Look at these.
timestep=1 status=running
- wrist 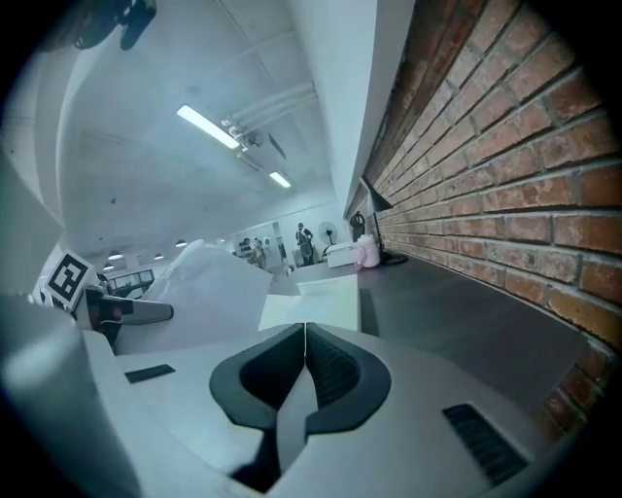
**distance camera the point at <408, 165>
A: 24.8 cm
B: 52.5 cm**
B

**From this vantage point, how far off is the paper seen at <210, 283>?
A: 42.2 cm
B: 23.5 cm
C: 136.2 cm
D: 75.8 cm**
B

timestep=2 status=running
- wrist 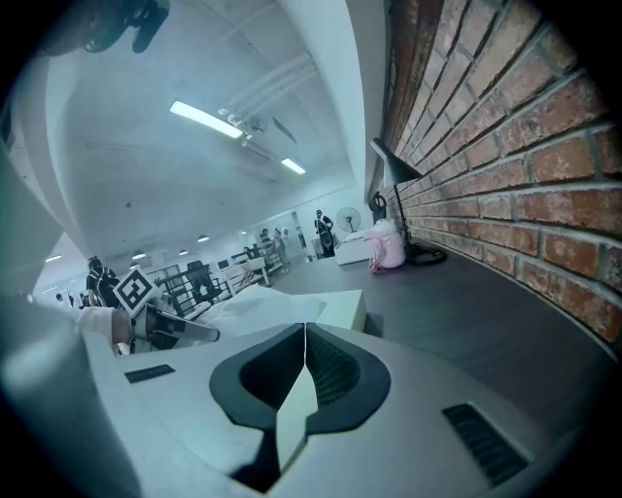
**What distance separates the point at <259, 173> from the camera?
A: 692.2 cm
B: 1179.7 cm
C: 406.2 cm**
C

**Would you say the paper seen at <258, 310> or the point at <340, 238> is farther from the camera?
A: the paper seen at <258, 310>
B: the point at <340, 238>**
B

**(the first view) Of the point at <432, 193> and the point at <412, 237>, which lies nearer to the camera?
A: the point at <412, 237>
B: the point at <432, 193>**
B

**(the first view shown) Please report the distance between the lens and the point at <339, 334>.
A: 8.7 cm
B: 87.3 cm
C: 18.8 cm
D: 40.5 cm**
A

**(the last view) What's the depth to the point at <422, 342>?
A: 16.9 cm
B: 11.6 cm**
A

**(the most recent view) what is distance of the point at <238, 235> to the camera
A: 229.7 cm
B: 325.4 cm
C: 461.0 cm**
C

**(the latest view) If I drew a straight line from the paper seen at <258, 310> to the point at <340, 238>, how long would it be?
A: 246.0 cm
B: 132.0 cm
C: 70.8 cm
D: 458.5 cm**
D

